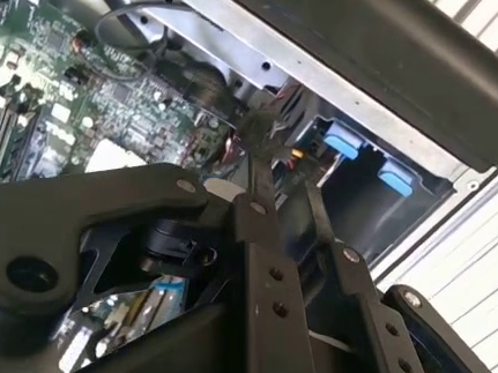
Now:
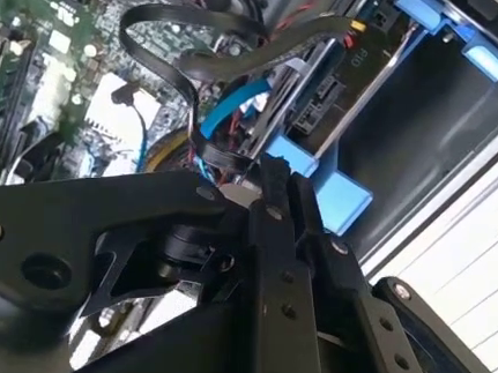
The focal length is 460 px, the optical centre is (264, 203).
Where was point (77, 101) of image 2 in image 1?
[76, 161]
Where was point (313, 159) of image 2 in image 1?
hidden
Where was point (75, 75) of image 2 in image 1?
[74, 140]
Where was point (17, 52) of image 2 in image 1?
[24, 124]
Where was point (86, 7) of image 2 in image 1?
[84, 87]
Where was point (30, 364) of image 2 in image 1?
on the gripper
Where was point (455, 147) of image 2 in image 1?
[384, 234]
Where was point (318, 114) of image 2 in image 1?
hidden
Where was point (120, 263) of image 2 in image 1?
on the gripper
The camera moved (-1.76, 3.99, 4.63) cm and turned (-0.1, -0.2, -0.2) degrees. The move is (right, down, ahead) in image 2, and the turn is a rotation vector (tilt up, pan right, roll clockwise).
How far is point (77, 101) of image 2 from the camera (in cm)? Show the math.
Same point in image 1: (76, 161)
Lens distortion: small
Without the rotation = (76, 161) rotated by (0.1, 0.2, 0.2) degrees = (78, 160)
Shift in y = 160 - 101 = 59 px
Pixels from centre = 160 - 203 = -43 px
Depth = (focal length * move down - pixels from centre * move ahead) / shift = (460 * 3.99 - (-43) * 4.63) / 59 = (1835.4 - (-199.09)) / 59 = 2034.49 / 59 = 34.5 cm
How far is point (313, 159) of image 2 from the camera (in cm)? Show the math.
Same point in image 1: hidden, so can't triangulate
Depth ~ 19.3 cm
